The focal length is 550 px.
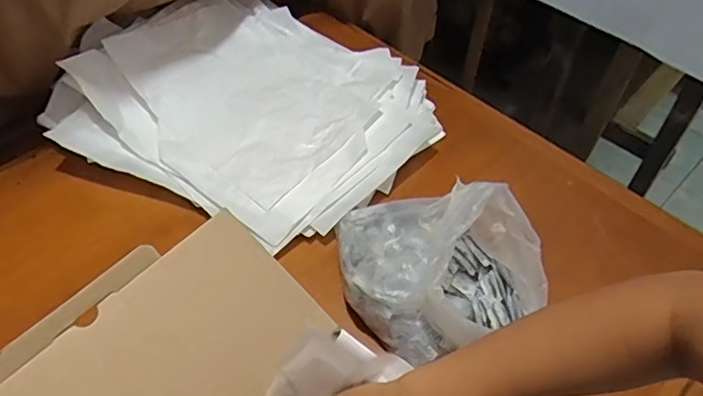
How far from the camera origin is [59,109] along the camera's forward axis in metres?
0.714

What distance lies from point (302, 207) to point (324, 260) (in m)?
0.067

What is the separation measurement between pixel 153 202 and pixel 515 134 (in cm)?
49.1

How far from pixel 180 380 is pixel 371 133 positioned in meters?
0.396

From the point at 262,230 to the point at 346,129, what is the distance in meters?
0.182

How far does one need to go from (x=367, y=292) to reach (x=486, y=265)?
0.133 m

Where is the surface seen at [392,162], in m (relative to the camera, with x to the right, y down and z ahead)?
(0.051, -0.044, 0.692)

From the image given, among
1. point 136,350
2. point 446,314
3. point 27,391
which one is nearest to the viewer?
point 27,391

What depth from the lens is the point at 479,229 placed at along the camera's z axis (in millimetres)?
591

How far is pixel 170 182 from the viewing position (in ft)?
2.228

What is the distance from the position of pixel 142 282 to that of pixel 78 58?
1.318ft

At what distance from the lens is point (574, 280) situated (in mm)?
696

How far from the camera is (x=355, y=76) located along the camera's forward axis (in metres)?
0.778

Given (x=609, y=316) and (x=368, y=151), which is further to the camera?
(x=368, y=151)

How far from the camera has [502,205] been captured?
56.4 centimetres

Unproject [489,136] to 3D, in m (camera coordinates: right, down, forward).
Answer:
(0.193, -0.086, 0.771)

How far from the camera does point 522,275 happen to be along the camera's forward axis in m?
0.567

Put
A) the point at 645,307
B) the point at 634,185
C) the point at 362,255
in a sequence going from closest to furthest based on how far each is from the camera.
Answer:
the point at 645,307 < the point at 362,255 < the point at 634,185

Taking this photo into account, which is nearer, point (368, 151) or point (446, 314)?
point (446, 314)

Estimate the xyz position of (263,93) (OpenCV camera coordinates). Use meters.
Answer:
(-0.124, -0.148, 0.778)

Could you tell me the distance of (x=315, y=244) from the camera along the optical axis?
0.650 m

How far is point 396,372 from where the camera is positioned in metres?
0.450

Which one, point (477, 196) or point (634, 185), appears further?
point (634, 185)
